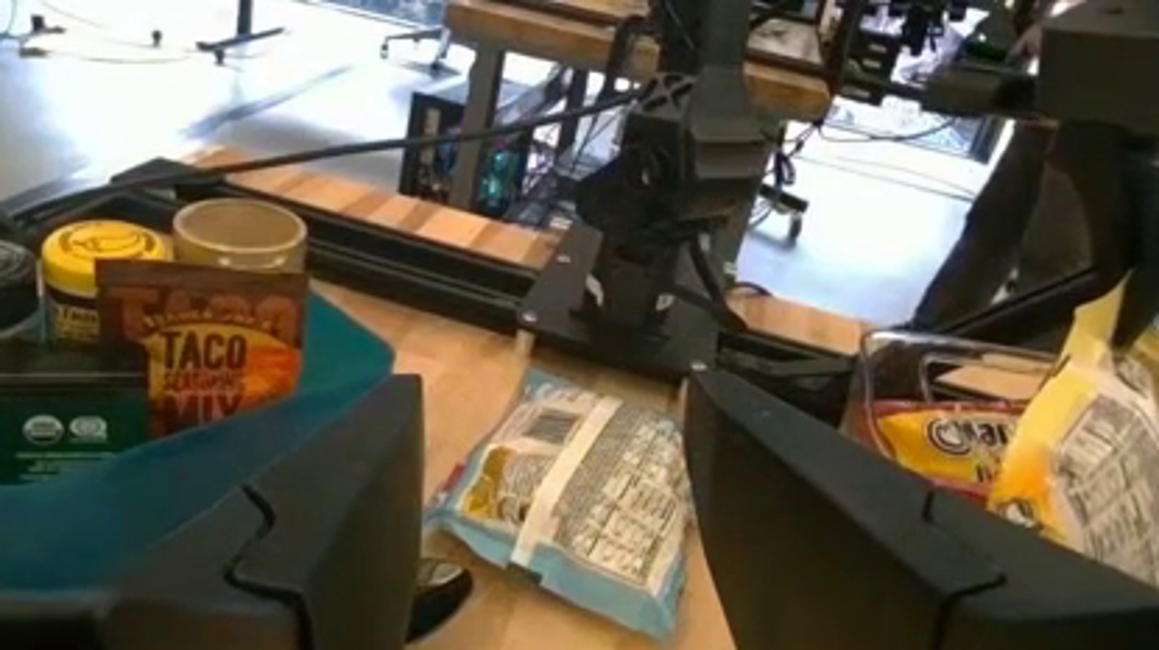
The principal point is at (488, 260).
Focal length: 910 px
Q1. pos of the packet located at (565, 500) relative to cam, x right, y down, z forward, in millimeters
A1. 34, 104, 389

